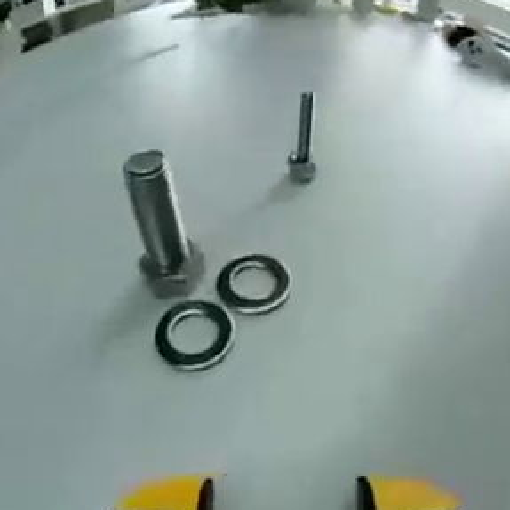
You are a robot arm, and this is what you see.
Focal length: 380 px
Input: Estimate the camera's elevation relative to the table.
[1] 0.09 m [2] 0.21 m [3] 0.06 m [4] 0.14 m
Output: [4]
